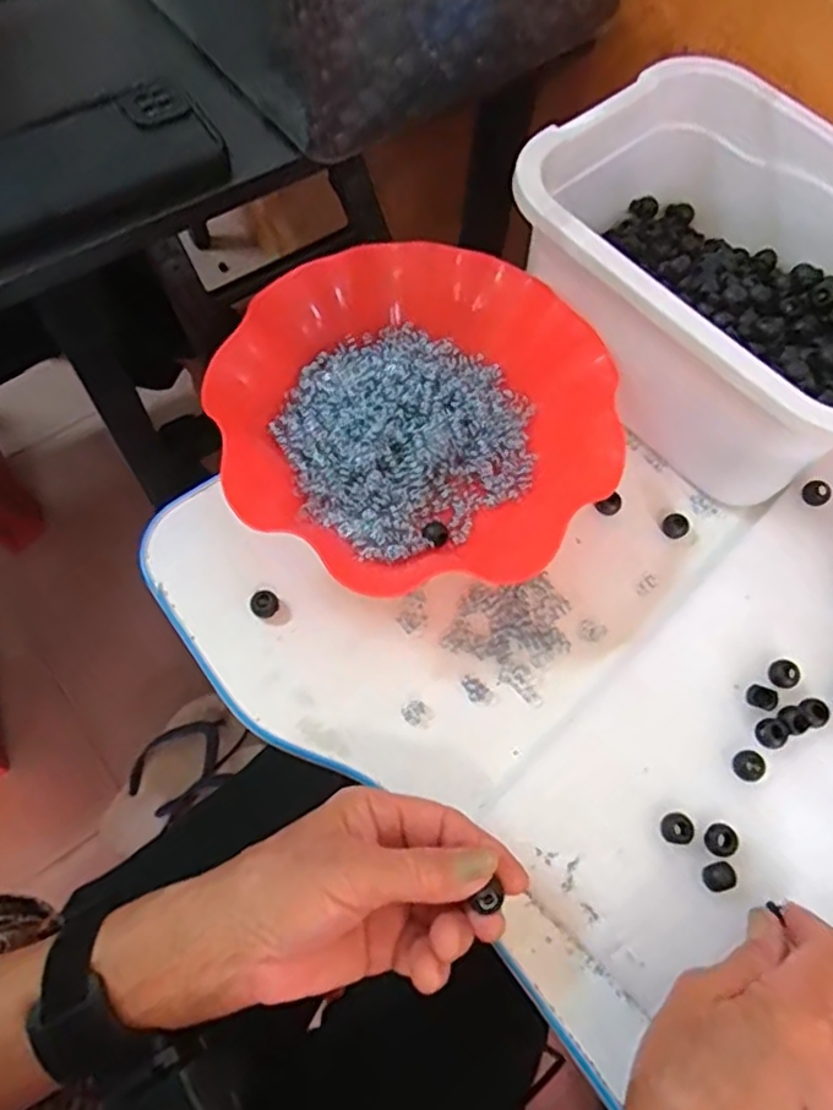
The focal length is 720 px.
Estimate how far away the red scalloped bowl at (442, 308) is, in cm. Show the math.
Edges: (206, 413), (619, 416)
Real span: about 24.5 cm
Span in the image = sqrt((619 - 206)^2 + (416 - 413)^2) = 413 px
Distance from the camera = focal length * real span / span in the image = 720 * 24.5 / 413 = 42.7 cm
